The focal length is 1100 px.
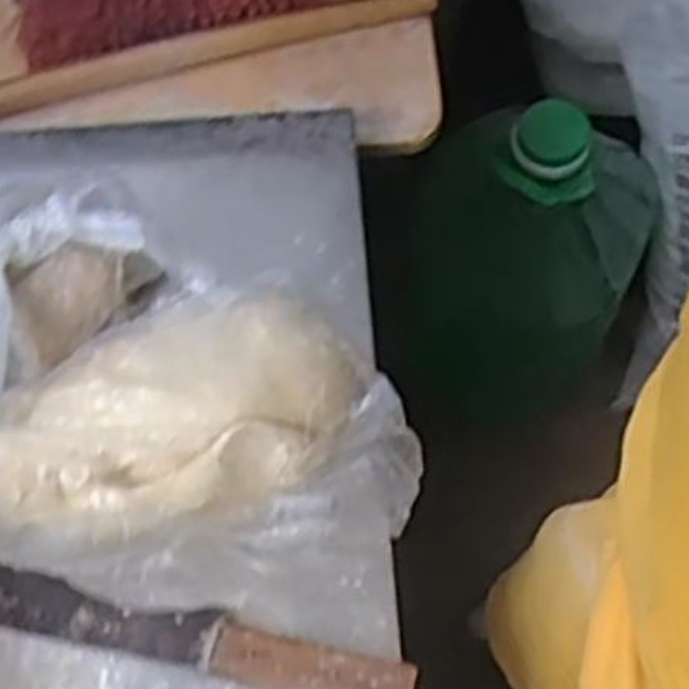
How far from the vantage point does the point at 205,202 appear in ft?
2.29

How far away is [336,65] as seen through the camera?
80.6 cm

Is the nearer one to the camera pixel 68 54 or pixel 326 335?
pixel 326 335

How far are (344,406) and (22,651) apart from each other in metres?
0.23

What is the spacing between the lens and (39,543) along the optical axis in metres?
0.54

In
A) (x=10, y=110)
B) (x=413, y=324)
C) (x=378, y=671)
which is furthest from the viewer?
(x=413, y=324)

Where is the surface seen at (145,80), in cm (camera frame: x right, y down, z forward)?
(-14.1, -18.6, 78.9)

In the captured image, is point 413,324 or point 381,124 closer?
point 381,124

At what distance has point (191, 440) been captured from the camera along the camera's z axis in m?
0.57

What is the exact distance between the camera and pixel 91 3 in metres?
0.78

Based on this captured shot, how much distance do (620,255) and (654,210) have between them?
77 millimetres

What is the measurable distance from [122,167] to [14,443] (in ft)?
0.73

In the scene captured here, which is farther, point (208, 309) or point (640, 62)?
point (640, 62)

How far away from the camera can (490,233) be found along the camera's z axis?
3.334 feet

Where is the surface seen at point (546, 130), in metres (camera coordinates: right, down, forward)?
(0.188, -0.199, 1.049)

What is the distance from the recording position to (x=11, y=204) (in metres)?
0.66

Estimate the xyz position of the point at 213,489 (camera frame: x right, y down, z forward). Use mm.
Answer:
(-68, 76, 568)

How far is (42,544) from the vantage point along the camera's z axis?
54.2cm

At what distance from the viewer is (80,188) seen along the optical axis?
2.061 feet

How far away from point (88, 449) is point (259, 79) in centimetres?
34.6

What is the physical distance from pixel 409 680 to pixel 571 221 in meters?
0.62

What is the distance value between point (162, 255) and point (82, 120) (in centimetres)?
19.6

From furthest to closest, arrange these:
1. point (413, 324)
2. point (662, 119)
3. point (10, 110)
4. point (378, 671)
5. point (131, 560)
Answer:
1. point (662, 119)
2. point (413, 324)
3. point (10, 110)
4. point (378, 671)
5. point (131, 560)
